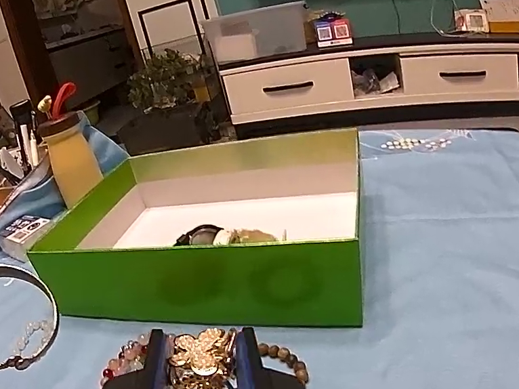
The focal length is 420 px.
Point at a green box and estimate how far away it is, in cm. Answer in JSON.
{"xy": [104, 261], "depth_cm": 31.6}
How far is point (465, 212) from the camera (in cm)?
35.1
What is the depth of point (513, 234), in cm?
30.0
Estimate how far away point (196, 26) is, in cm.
206.7
